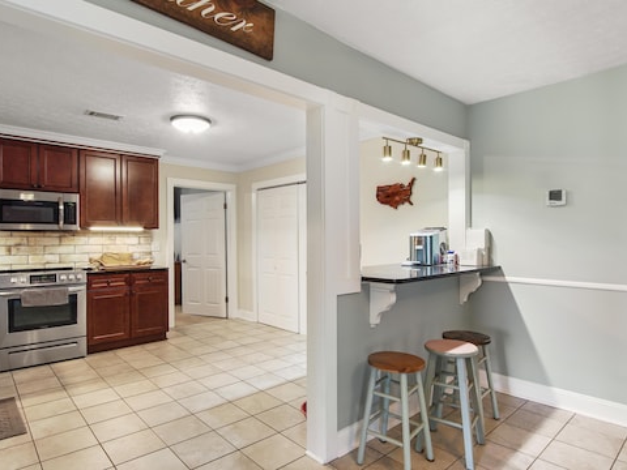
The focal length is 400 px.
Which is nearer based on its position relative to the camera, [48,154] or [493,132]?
[493,132]

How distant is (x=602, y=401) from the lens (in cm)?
285

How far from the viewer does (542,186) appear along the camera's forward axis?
312 centimetres

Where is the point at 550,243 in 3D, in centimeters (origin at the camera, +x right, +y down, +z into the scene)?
(182, 7, 308)

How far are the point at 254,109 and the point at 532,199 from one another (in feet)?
7.93

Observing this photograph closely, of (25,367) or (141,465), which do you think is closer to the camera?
(141,465)

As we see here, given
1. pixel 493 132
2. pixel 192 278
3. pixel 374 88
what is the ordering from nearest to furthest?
pixel 374 88, pixel 493 132, pixel 192 278

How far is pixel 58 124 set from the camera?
12.9 ft

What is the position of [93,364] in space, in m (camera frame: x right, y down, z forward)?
(-2.27, 1.34, 4.03)

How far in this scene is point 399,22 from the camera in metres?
2.15

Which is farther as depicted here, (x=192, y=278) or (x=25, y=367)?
(x=192, y=278)

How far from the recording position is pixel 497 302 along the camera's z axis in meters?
3.36

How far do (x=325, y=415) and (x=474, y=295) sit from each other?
6.15ft

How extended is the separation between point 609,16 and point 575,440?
2498 mm

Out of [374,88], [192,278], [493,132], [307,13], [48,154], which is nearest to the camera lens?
[307,13]

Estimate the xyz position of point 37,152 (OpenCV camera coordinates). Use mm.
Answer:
(-2984, -895, 4213)

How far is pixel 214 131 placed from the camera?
4182 millimetres

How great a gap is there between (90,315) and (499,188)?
4346 mm

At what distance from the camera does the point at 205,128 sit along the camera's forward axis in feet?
12.3

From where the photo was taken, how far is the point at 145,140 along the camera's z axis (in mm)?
4586

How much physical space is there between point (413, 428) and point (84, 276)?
144 inches

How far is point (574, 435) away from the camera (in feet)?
8.56

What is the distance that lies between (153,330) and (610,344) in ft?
14.9
